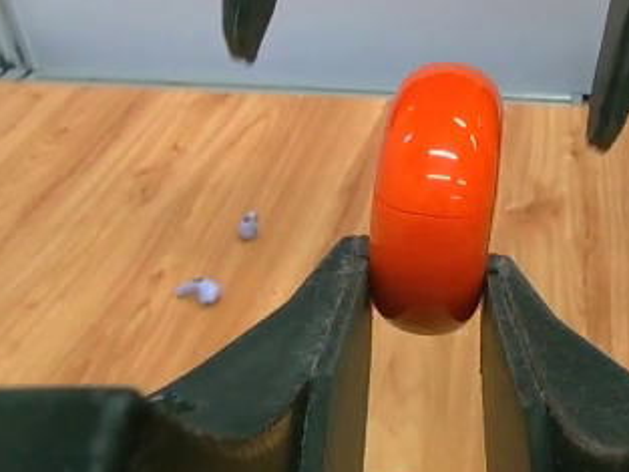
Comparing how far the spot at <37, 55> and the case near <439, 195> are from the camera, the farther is the spot at <37, 55>.
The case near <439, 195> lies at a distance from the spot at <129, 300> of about 46.7 centimeters.
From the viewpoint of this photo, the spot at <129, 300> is 56.2 centimeters away.
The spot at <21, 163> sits 72.2 centimeters from the camera.
